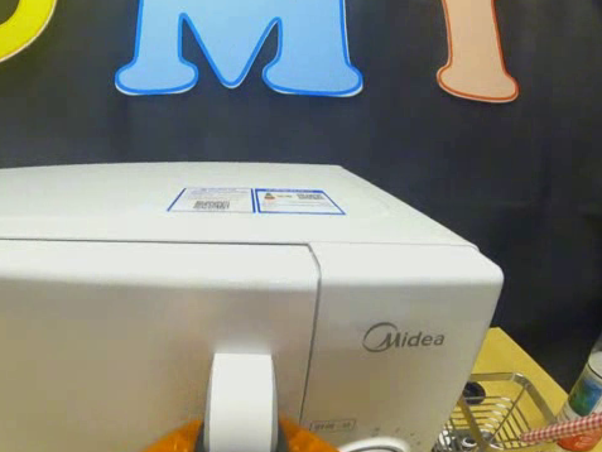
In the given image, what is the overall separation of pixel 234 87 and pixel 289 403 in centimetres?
51.6

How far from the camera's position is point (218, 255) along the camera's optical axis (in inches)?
5.04

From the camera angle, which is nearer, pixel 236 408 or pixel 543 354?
pixel 236 408

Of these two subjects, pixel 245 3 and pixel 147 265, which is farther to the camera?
pixel 245 3

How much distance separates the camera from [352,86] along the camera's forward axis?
1.865ft

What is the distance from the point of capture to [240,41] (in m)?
0.532

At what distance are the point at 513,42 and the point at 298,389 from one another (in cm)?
70.6

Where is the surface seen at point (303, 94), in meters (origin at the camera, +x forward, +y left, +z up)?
(0.563, -0.009, 0.215)

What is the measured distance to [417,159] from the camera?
1.964ft

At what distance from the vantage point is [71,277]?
0.362 ft

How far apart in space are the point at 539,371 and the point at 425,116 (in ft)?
1.410

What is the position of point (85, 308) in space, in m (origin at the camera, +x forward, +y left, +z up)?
(0.113, 0.066, -0.029)

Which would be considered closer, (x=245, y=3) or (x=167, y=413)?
(x=167, y=413)

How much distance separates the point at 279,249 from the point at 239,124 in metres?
0.466

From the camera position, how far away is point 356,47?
1.817ft

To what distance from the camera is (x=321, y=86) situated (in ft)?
1.848

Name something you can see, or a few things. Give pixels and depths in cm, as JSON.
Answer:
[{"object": "control panel", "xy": [400, 388], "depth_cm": 13.9}, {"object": "microwave", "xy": [128, 336], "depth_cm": 11.7}]

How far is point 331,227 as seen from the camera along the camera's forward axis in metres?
0.162
